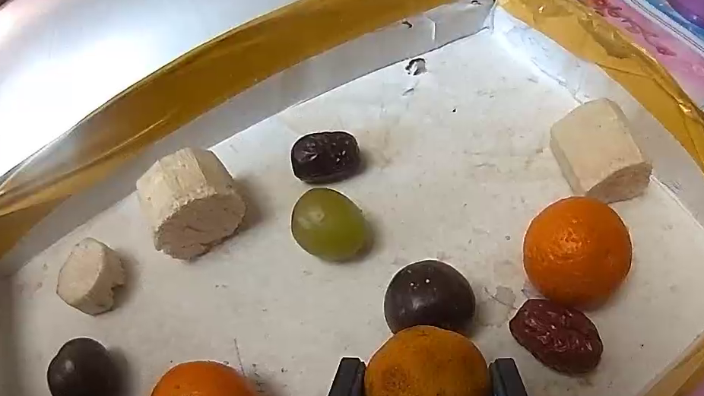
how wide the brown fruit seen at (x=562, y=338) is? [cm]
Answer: 1.9 centimeters.
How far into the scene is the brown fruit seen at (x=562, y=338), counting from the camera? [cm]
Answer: 13.3 centimeters.
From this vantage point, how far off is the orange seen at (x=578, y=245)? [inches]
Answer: 5.2 inches.
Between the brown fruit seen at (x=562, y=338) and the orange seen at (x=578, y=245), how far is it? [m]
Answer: 0.028 meters.
